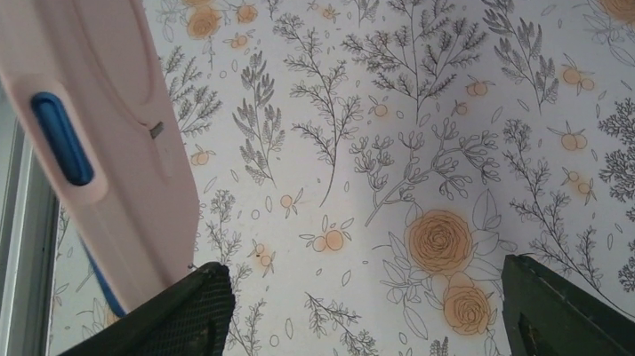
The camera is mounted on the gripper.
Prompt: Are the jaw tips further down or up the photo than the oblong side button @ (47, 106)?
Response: Down.

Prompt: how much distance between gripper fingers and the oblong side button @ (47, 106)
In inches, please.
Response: About 3.1 inches.

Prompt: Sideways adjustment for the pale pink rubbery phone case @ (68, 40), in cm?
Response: 5.9 centimeters to the left.

